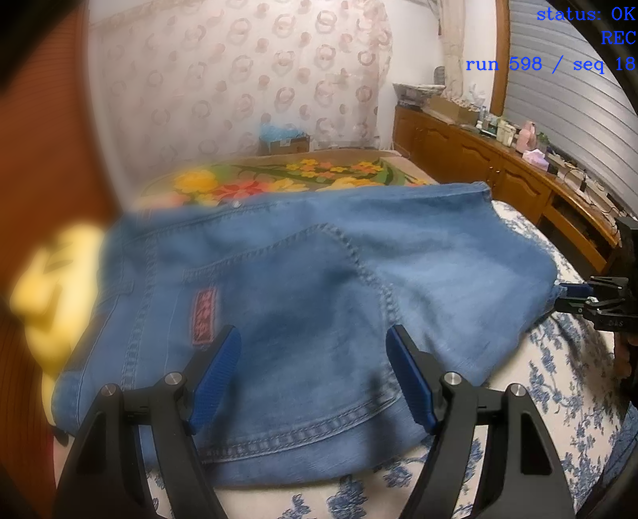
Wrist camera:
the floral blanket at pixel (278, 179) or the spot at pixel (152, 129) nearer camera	The floral blanket at pixel (278, 179)
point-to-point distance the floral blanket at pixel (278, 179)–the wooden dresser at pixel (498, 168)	119.7 cm
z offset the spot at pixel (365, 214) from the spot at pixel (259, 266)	6.0 cm
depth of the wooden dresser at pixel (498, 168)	100.1 cm
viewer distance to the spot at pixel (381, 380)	12.2 cm
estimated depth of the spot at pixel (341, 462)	9.3 cm
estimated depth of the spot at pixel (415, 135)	159.6 cm
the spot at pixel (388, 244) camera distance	21.3 cm
